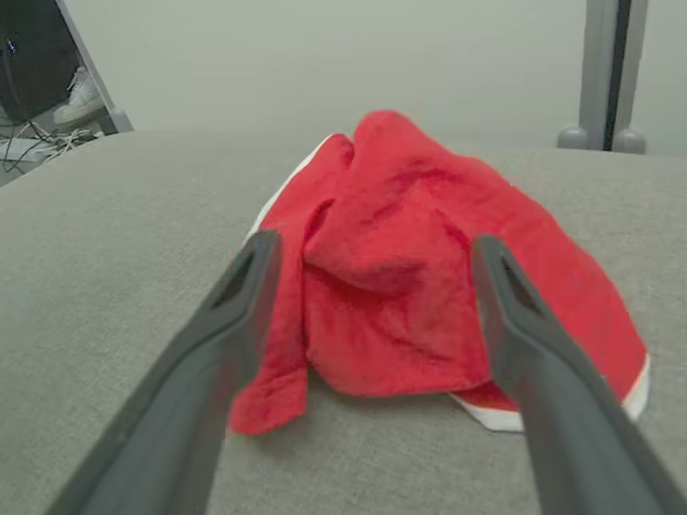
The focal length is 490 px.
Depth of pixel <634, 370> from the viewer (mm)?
It's roughly 195 millimetres from the lens.
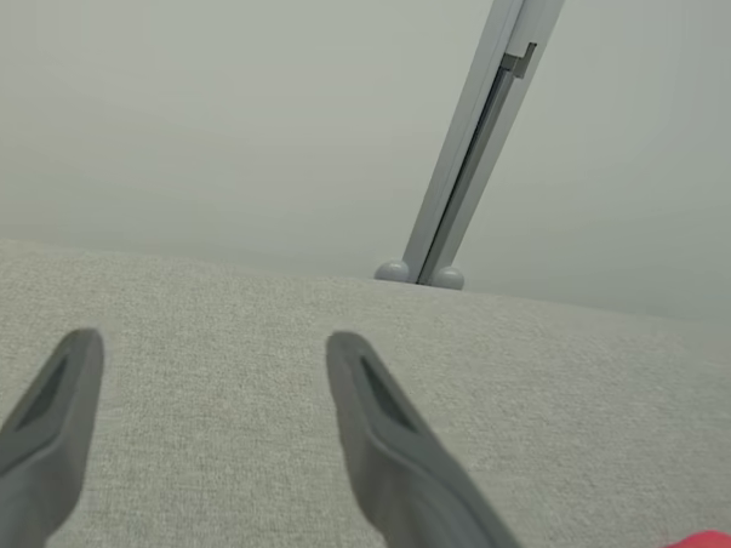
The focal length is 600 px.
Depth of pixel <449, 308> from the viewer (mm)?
It's roughly 420 millimetres from the lens.
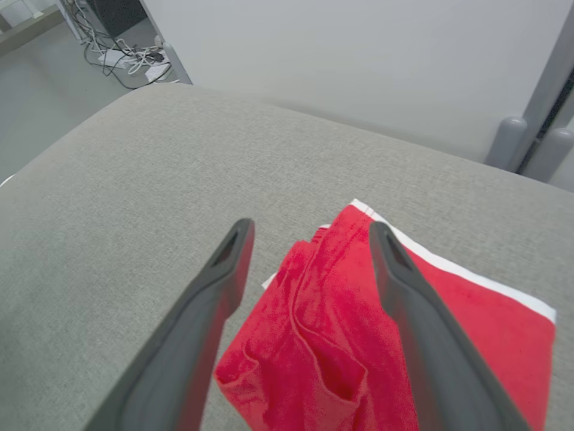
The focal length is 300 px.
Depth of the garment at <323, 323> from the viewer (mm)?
It's roughly 163 millimetres from the lens.
